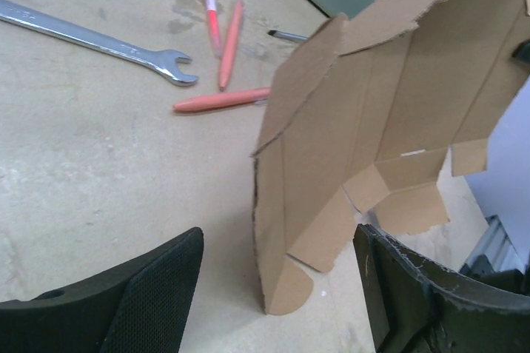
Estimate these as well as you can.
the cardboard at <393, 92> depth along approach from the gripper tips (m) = 0.14
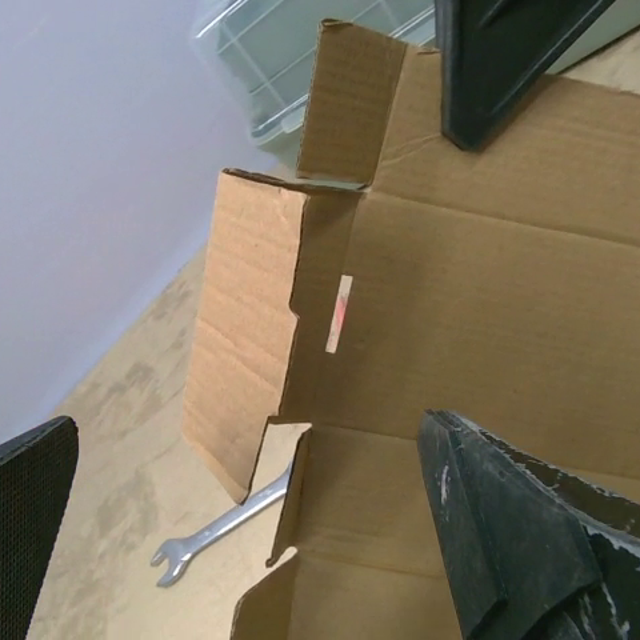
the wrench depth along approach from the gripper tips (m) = 0.09
